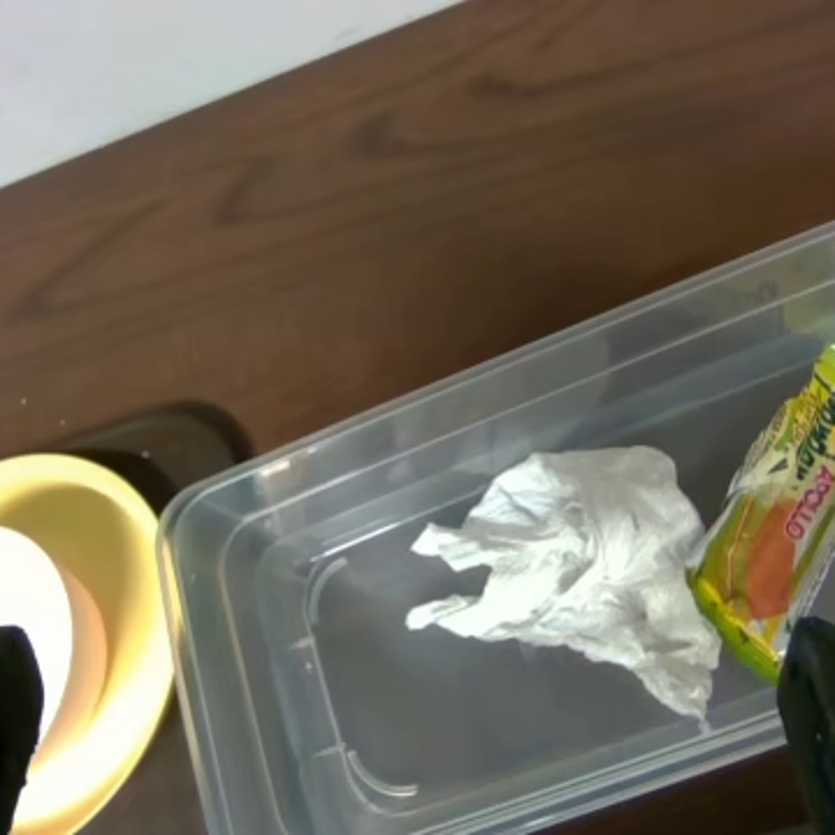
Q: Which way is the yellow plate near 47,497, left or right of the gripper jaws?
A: My answer: left.
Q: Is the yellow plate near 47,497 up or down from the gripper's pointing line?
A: The gripper should go down.
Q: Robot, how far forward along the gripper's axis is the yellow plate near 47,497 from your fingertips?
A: Roughly 25.6cm.
